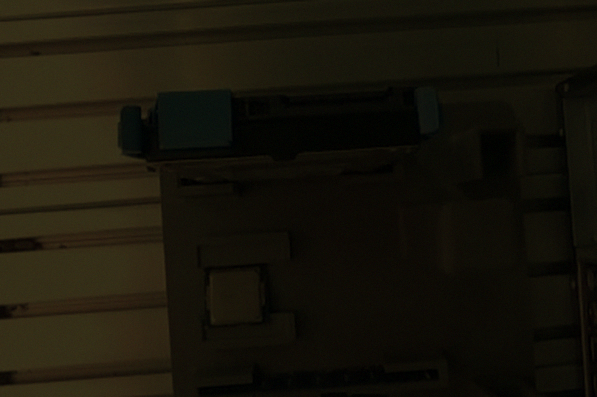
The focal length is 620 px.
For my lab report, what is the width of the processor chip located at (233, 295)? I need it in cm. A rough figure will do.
3 cm
